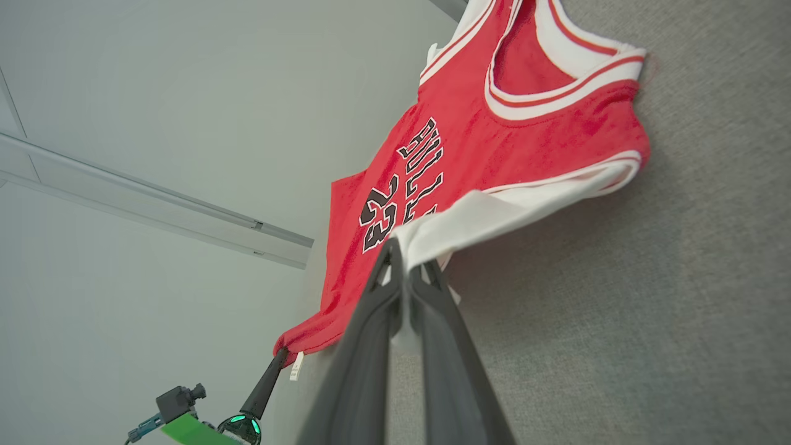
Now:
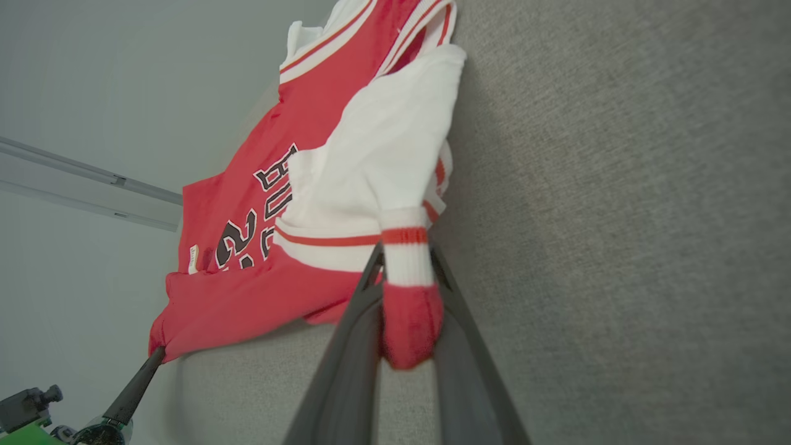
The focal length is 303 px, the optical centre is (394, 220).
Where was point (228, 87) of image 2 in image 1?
[348, 139]
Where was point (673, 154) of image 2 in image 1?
out of view
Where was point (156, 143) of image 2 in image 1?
[288, 192]
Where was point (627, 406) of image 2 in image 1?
out of view
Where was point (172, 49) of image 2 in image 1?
[306, 112]
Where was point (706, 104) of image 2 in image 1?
out of view
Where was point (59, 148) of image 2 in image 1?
[217, 200]
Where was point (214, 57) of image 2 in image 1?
[338, 115]
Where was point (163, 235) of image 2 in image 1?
[289, 272]
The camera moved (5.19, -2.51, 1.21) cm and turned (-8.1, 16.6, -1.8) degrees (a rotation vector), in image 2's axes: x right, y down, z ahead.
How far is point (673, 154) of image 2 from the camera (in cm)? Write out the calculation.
Match in image 1: out of view, so can't triangulate
Depth by eye ≈ 8.0 cm
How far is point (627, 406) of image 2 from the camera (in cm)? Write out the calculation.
Match in image 1: out of view, so can't triangulate
Depth by eye ≈ 8.1 cm
